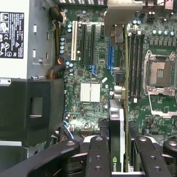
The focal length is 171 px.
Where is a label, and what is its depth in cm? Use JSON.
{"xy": [6, 35], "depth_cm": 23.5}
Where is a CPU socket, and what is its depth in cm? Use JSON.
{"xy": [160, 73], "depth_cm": 38.8}
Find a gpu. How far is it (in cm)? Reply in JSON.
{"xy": [115, 121], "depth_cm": 13.0}
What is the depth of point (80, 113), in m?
0.386
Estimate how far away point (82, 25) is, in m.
0.377
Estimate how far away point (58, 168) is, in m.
0.090
